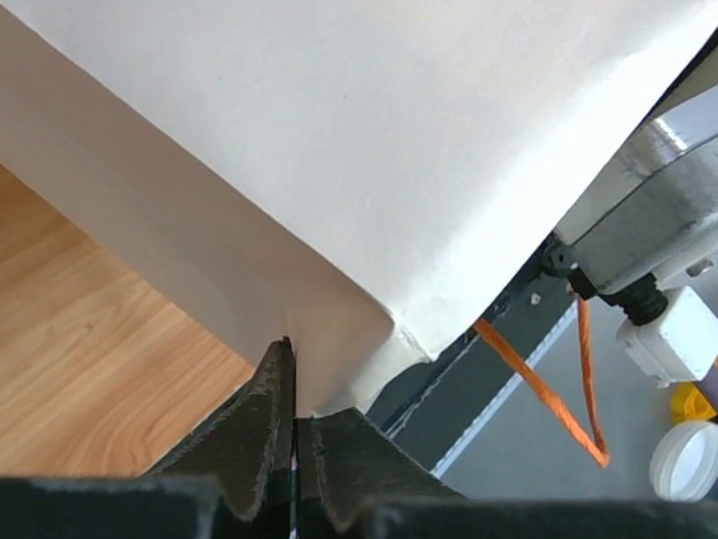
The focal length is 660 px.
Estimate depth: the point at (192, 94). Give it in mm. roughly 98 mm
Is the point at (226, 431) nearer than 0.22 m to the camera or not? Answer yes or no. yes
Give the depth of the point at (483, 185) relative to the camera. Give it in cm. roughly 10 cm
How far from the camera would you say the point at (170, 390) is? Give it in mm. roughly 331 mm
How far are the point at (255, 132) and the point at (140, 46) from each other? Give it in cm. roughly 2 cm
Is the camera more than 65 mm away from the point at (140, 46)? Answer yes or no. yes
